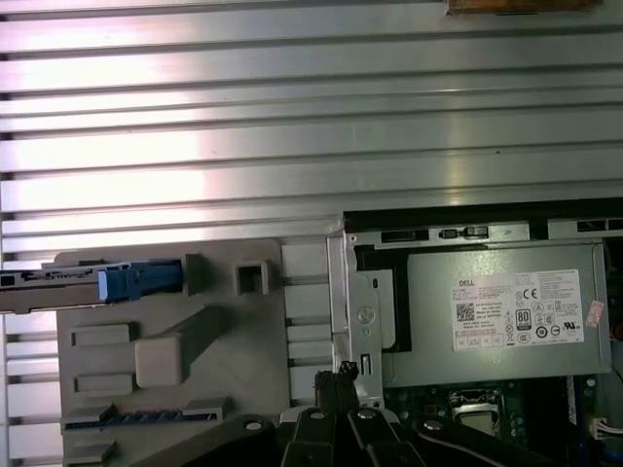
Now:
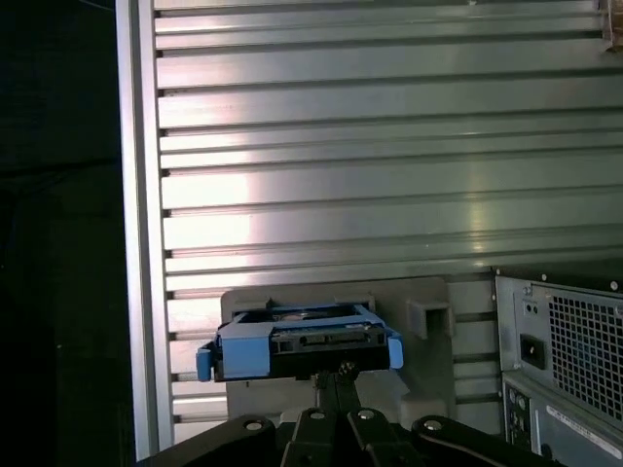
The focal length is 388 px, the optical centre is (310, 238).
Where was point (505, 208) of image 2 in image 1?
[343, 171]
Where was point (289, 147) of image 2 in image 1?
[127, 111]
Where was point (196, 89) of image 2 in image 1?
[36, 54]
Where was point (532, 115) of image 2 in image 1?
[372, 78]
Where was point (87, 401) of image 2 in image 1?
hidden
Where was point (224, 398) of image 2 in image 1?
[59, 358]
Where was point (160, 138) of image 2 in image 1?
[1, 102]
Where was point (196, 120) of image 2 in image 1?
[36, 84]
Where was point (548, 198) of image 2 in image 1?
[387, 161]
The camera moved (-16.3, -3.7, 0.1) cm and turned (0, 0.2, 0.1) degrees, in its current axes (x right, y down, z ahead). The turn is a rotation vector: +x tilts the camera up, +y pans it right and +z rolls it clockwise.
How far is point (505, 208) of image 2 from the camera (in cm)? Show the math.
Match in image 1: (343, 171)
Lens distortion: small
Without the rotation = (343, 171) rotated by (0, -0.2, -0.1) degrees = (342, 171)
Shift in x = 342 − 505 = -163 px
Pixels from centre = 342 − 310 = 32 px
Depth = (focal length × move right − pixels from centre × move ahead) / shift = (388 × (-16.3) − 32 × 0.1) / (-163) = (-6324.4 − 3.2) / (-163) = -6327.6 / (-163) = 38.8 cm
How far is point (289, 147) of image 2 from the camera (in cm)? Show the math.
Match in image 1: (127, 111)
Lens distortion: small
Without the rotation = (127, 111) rotated by (0, -0.2, -0.1) degrees = (125, 111)
Shift in x = 125 − 289 = -164 px
Pixels from centre = 125 − 310 = -185 px
Depth = (focal length × move right − pixels from centre × move ahead) / shift = (388 × (-16.3) − (-185) × 0.1) / (-164) = (-6324.4 − (-18.5)) / (-164) = -6305.9 / (-164) = 38.5 cm
